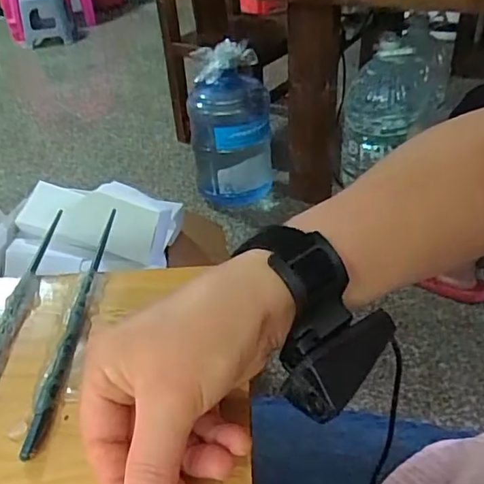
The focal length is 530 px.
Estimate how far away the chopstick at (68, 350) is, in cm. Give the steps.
Opposite edges: (113, 209), (26, 460)
Physical size ≈ 18.2 cm
Size in the image = √((113 − 26)² + (460 − 209)²) = 266 px
Depth = focal length × physical size / size in the image = 530 × 18.2 / 266 = 36.3 cm
